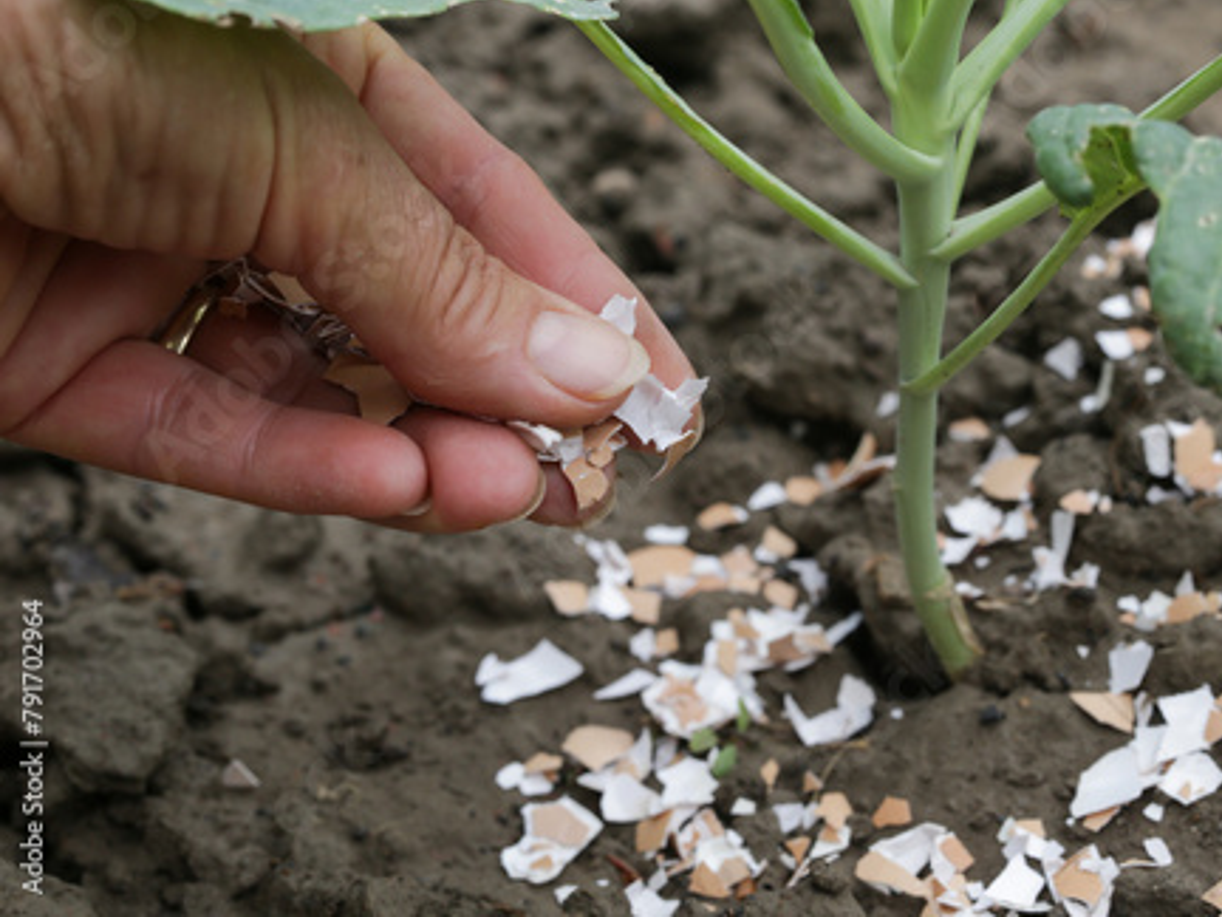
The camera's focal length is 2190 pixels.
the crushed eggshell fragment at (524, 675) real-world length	1.7 centimeters
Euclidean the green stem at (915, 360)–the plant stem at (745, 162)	4.1 centimeters
